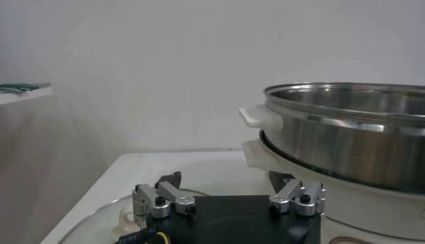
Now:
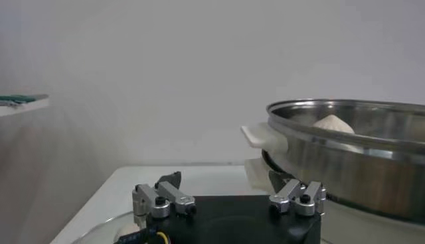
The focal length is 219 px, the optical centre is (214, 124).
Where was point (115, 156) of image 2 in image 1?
[117, 144]
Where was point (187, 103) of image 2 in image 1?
[187, 90]
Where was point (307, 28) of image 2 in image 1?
[306, 12]
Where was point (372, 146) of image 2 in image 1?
[365, 121]
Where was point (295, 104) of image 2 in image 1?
[292, 88]
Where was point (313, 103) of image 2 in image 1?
[310, 87]
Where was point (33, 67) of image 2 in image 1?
[32, 56]
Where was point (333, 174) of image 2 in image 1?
[327, 149]
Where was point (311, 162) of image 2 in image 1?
[307, 139]
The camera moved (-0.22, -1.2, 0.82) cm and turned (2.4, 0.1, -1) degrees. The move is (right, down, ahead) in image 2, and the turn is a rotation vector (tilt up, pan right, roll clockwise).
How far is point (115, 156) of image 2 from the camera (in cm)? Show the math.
Same point in image 1: (117, 144)
Lens distortion: small
With the camera's turn undone = (117, 144) rotated by (-2.4, -0.1, 1) degrees = (116, 152)
Parallax in y = 152 - 156 = -4 px, too small to triangulate
Depth by eye ≈ 64.4 cm
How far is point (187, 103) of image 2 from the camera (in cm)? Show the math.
Same point in image 1: (187, 90)
Lens distortion: small
With the camera's turn undone = (187, 90) rotated by (-2.4, -0.1, 1) degrees = (187, 99)
Parallax in y = 99 - 103 = -4 px, too small to triangulate
Depth by eye ≈ 60.8 cm
